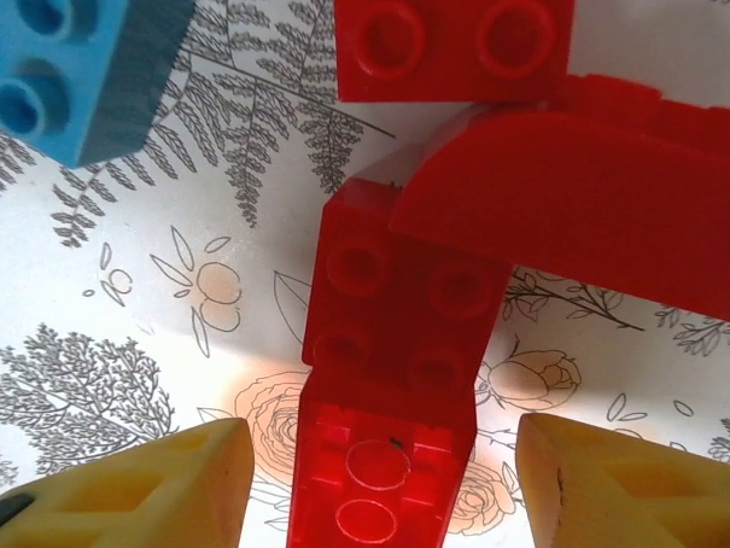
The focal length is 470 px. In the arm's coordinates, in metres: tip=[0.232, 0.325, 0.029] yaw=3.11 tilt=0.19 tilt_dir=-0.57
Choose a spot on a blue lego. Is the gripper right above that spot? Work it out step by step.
Blue lego: pixel (83, 40)
Where the gripper would land: (384, 437)
Offset right in the picture ~ -0.042 m
Offset up in the picture ~ 0.073 m
Picture right, in the arm's axes = (cos(yaw), sin(yaw)) = (cos(3.11), sin(3.11)) = (-1.000, 0.032)
Picture up, in the arm's axes = (-sin(yaw), cos(yaw)) = (-0.032, -1.000)
Move = offset right * picture right + offset up * picture up = -0.042 * (-1.000, 0.032) + 0.073 * (-0.032, -1.000) = (0.040, -0.074) m
Goal = tip + move = (0.232, 0.325) + (0.040, -0.074) = (0.272, 0.251) m
Distance to move = sqrt(0.040**2 + (-0.074)**2) = 0.084 m
Lined up (within 0.02 m)? 0.084 >= 0.02, so no
